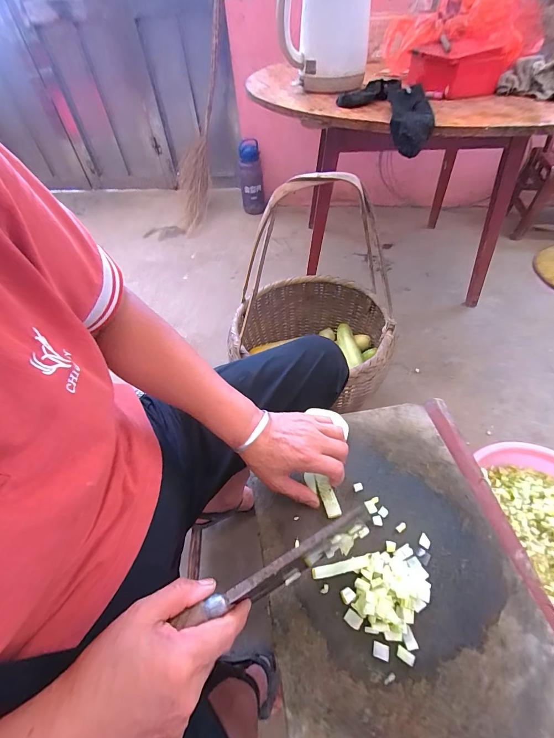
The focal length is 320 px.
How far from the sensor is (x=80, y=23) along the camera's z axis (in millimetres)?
1450

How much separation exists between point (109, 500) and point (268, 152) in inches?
64.10

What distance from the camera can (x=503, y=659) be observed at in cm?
31.1

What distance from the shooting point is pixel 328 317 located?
989 mm

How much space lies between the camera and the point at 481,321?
3.821 feet

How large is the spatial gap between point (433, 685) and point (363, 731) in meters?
0.076

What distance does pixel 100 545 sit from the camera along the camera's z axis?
11.41 inches

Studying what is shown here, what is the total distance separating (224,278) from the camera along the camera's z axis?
4.663ft

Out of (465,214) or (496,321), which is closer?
(496,321)

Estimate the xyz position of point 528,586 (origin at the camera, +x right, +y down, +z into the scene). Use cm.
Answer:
(27.7, 24.0, 35.1)

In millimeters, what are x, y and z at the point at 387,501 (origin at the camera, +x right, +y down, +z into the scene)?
(139, 167, 401)

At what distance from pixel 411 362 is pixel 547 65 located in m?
0.752

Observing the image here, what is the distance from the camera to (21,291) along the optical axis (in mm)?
212

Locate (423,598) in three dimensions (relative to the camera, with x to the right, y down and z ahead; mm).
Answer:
(154, 242, 336)

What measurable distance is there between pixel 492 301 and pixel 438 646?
4.073 ft

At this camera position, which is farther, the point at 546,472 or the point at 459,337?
the point at 459,337

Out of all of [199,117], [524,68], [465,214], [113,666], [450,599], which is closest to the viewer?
[113,666]

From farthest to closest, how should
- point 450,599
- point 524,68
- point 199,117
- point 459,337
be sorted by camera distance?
point 199,117 → point 459,337 → point 524,68 → point 450,599

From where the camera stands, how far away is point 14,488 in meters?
0.209

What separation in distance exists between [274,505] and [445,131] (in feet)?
2.402

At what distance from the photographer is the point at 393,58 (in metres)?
0.850

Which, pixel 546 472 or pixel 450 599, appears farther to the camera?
pixel 546 472

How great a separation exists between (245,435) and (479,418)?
2.666 ft
